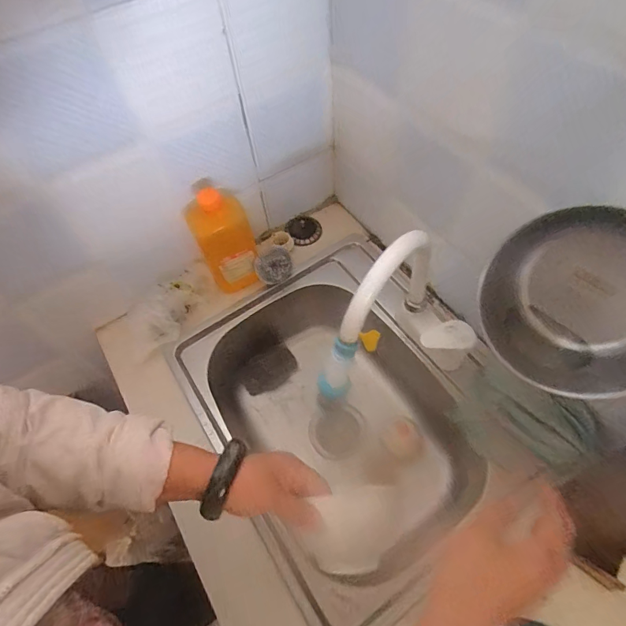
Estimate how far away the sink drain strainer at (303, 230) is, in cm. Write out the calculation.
Edges: (284, 230), (322, 230)
True size ~ 7.4 cm
Size in pixels = 322 - 284 = 38 px
Focal length ~ 400 px
Depth = focal length * true size / size in pixels = 400 * 7.4 / 38 = 77.9 cm
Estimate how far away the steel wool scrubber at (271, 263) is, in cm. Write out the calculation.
Edges: (273, 245), (273, 285)
True size ~ 7.1 cm
Size in pixels = 285 - 245 = 40 px
Depth = focal length * true size / size in pixels = 400 * 7.1 / 40 = 71.0 cm
